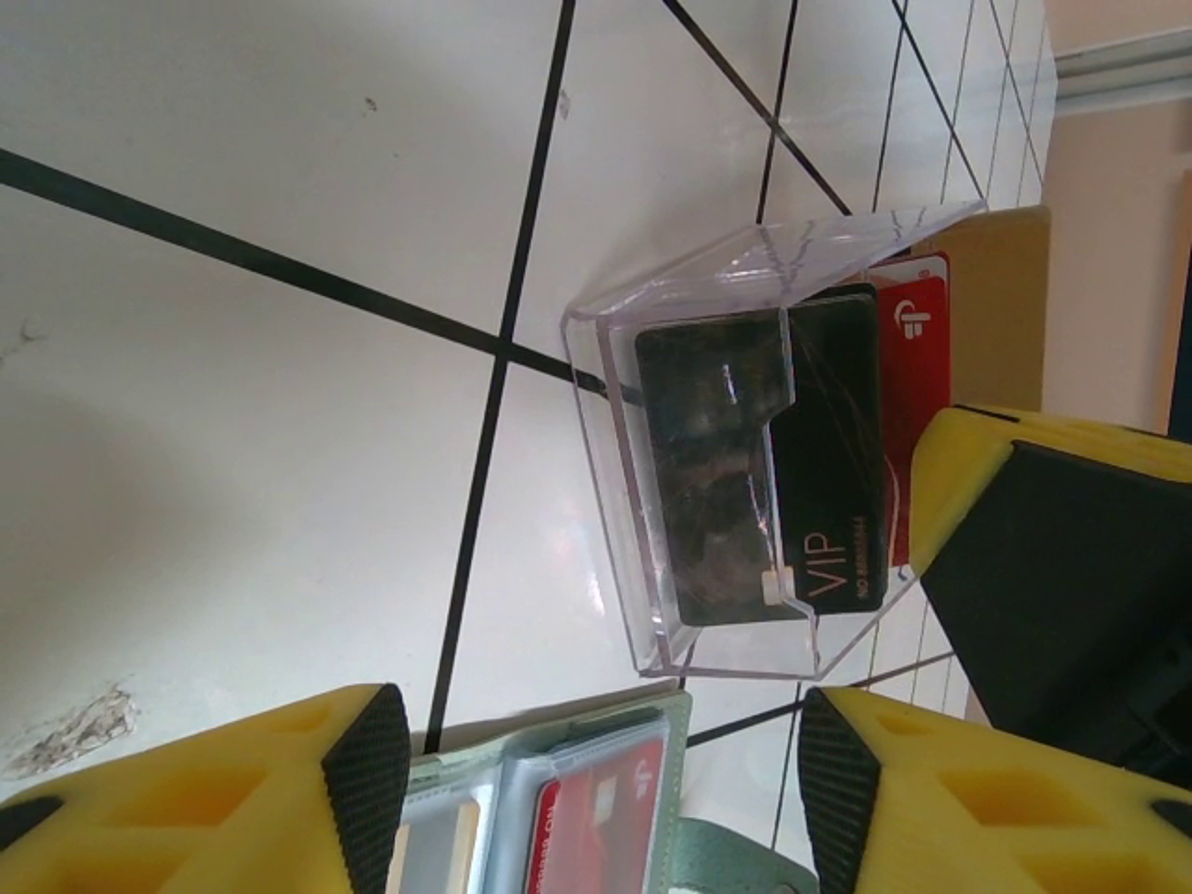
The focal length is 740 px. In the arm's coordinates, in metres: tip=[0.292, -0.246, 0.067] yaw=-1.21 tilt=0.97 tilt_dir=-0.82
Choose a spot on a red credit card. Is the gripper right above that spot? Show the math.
Red credit card: at (593, 827)
Spot straight below the gripper: (334, 618)
Gap right in the image ≈ 0.059 m
Gap up in the image ≈ -0.069 m
Image right, in the arm's axes = (cos(yaw), sin(yaw)) = (cos(-1.21), sin(-1.21)) = (0.353, -0.936)
Image up, in the arm's axes = (-sin(yaw), cos(yaw)) = (0.936, 0.353)
Move = gap right × image right + gap up × image up = 0.059 × (0.353, -0.936) + (-0.069) × (0.936, 0.353) = (-0.044, -0.080) m
Goal = tip + move = (0.292, -0.246) + (-0.044, -0.080) = (0.248, -0.326) m
Distance to move = √((-0.044)² + (-0.080)²) = 0.091 m
Lined up (within 0.02 m)? 0.091 ≥ 0.02, so no
